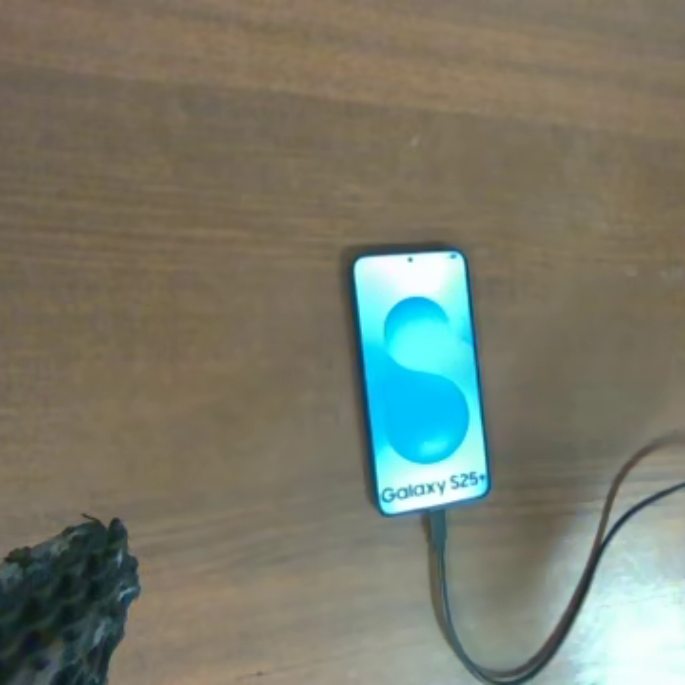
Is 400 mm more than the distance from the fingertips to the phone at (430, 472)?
yep
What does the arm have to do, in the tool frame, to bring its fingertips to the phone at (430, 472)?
3 mm to the right; 167 mm down; 237 mm forward
